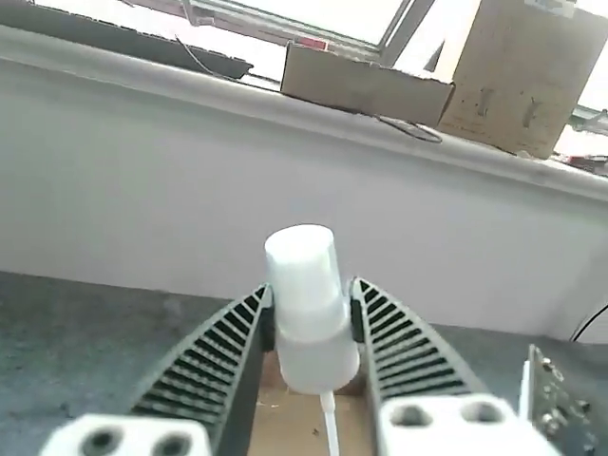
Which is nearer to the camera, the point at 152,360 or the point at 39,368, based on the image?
the point at 39,368

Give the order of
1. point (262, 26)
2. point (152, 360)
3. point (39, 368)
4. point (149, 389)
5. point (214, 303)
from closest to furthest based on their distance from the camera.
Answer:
1. point (149, 389)
2. point (39, 368)
3. point (152, 360)
4. point (214, 303)
5. point (262, 26)

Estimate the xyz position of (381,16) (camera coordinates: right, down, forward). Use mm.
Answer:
(136, -373, 761)

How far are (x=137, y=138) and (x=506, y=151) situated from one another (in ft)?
1.488

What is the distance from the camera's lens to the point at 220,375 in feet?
0.307

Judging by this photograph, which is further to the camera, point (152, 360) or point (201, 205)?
point (201, 205)

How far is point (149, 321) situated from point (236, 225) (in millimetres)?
147

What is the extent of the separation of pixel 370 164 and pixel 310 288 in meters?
0.425

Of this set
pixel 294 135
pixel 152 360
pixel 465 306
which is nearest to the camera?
pixel 152 360

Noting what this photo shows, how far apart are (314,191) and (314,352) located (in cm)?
40.7

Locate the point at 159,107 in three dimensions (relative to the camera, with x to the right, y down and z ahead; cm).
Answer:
(-15.4, -12.8, 45.9)

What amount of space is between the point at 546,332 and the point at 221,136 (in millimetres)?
593

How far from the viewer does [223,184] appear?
19.86 inches

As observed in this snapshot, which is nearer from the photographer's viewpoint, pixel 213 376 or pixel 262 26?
pixel 213 376

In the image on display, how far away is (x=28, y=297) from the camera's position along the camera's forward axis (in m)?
0.471

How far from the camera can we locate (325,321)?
0.418 ft

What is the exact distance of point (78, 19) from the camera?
0.410m

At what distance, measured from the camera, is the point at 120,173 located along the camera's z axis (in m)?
0.478

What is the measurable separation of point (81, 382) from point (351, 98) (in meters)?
0.386

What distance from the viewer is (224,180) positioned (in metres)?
0.503

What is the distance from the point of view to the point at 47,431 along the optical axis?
33.2 cm

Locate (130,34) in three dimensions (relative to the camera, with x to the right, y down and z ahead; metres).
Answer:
(-0.172, -0.192, 0.429)

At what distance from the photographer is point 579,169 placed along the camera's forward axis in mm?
615
